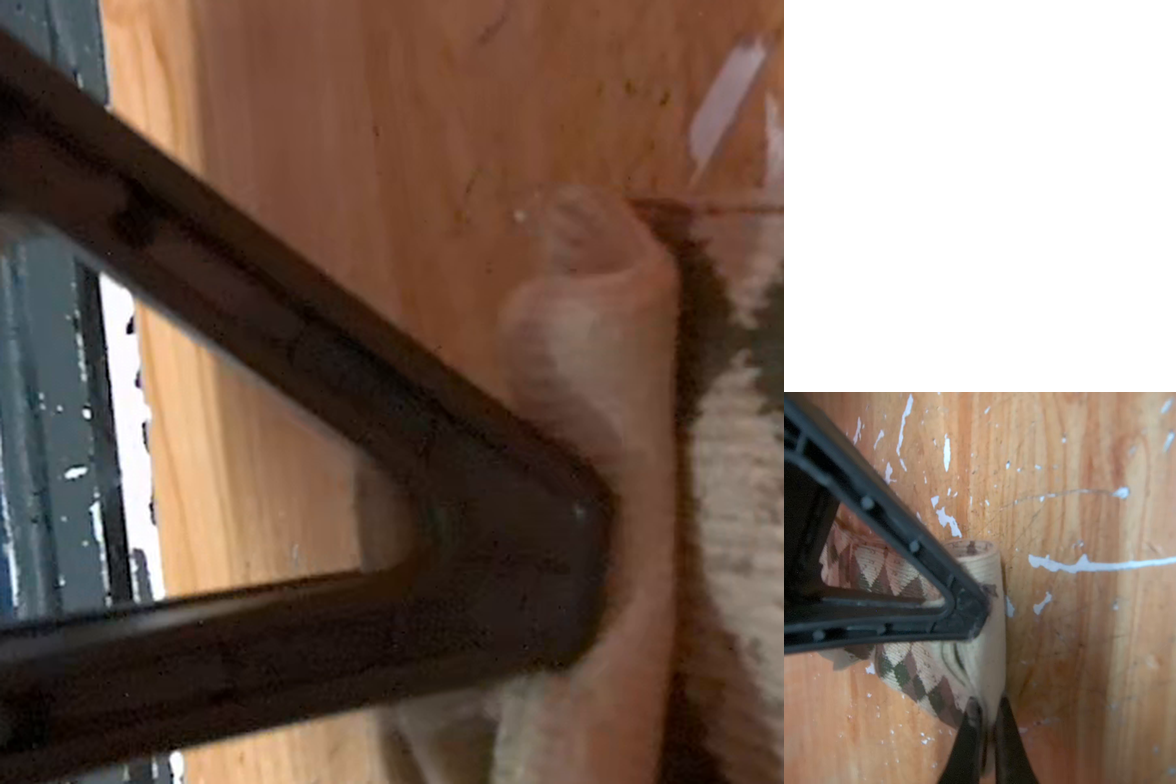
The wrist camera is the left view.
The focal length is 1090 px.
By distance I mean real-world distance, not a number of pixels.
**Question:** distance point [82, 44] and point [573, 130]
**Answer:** 0.116 m

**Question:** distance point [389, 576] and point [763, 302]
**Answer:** 0.037 m

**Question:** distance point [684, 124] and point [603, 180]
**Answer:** 0.011 m

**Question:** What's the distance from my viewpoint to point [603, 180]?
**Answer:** 0.109 m

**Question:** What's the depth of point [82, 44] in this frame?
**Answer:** 0.199 m

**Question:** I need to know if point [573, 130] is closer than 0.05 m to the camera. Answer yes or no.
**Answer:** no

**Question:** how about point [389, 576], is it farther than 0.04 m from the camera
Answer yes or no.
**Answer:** yes

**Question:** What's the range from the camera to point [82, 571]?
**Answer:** 0.212 m

